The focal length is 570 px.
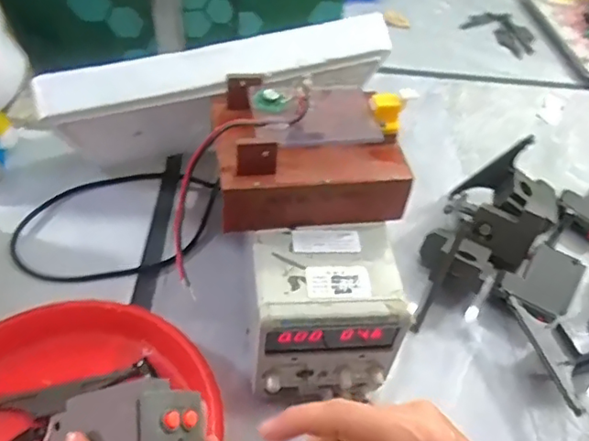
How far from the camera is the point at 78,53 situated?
79.7 cm

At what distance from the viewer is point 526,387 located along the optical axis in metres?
0.594

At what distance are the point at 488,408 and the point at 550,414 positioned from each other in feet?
0.199

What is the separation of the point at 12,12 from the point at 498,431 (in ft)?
2.528

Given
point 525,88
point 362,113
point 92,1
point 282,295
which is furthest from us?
point 525,88

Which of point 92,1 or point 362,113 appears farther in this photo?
point 92,1

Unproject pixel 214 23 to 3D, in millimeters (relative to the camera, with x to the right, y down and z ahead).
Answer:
(-106, -263, 758)

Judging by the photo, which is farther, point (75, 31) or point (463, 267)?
point (75, 31)

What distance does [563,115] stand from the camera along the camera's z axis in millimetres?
936

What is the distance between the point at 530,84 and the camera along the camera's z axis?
1004 mm

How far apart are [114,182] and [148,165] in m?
0.052

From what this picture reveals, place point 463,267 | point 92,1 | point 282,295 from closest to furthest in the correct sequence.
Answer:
1. point 282,295
2. point 463,267
3. point 92,1

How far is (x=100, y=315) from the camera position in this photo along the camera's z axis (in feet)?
1.881

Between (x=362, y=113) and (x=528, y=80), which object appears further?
(x=528, y=80)

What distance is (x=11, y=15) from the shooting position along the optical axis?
0.748 metres

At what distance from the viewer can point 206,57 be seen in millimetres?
564

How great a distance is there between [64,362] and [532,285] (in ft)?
1.637

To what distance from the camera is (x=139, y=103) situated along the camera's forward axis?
55.1 centimetres

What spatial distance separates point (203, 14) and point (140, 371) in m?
0.462

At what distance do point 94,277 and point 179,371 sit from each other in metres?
0.173

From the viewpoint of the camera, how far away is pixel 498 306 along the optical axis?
63.7 centimetres

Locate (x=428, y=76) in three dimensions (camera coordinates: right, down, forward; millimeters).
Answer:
(236, -254, 1003)

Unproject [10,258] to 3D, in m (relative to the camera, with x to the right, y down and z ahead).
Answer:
(-0.321, 0.043, 0.645)
